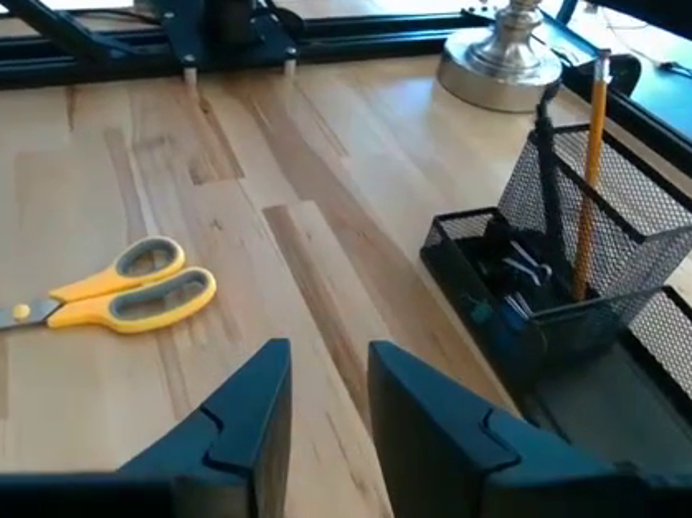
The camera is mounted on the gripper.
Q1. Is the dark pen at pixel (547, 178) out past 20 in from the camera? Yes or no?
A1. No.

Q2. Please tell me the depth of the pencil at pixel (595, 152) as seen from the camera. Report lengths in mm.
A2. It's roughly 356 mm from the lens.

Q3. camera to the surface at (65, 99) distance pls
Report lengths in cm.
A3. Its depth is about 47.5 cm.

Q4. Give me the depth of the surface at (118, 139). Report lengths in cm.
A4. 44.5 cm or so.

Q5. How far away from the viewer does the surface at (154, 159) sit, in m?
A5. Roughly 0.433 m.

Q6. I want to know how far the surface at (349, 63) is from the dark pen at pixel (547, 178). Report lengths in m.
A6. About 0.330 m, straight-line.

